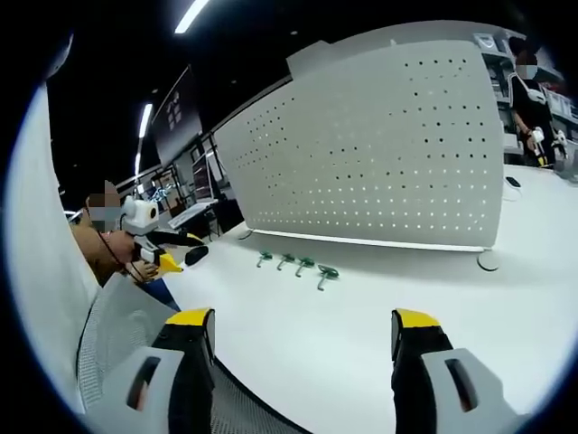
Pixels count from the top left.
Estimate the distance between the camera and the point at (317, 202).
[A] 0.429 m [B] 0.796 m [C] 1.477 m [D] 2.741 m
A
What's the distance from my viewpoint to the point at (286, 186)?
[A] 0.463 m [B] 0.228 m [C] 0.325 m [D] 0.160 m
A
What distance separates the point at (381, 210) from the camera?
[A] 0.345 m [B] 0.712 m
A
